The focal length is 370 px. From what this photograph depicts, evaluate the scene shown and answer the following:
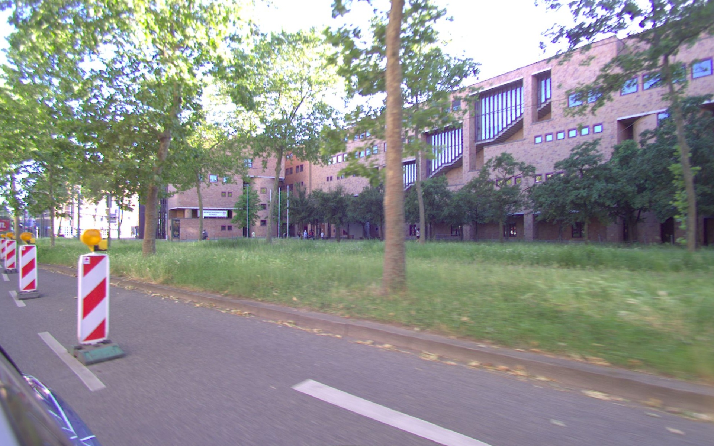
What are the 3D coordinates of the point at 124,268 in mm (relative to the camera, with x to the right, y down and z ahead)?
(-6885, 1364, 11240)

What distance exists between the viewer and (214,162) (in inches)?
1328

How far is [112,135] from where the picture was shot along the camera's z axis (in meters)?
14.0

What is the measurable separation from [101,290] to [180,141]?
7.35 m

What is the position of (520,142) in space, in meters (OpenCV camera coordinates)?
(20.21, -9.24, 44.36)

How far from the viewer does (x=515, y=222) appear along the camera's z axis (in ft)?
158

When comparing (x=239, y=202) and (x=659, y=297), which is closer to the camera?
(x=659, y=297)

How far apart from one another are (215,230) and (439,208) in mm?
52771

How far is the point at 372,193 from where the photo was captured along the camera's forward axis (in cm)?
3429

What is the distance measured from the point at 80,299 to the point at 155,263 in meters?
2.36

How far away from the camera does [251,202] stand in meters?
64.3

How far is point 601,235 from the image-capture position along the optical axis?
40.5m

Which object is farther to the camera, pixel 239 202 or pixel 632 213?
pixel 239 202

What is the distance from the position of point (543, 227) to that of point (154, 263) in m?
45.5

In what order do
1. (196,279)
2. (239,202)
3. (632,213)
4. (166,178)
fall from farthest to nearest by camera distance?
(239,202)
(632,213)
(166,178)
(196,279)

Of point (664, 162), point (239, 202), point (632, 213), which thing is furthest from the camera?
point (239, 202)

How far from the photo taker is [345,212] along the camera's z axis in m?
39.7

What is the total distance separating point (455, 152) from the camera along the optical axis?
53.0 meters

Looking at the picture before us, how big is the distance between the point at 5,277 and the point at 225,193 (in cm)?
6392

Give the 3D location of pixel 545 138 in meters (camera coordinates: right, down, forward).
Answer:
(22.04, -9.17, 42.16)

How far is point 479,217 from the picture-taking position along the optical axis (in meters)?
35.9

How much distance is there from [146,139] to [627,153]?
33.9 meters

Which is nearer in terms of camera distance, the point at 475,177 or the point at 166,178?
the point at 166,178
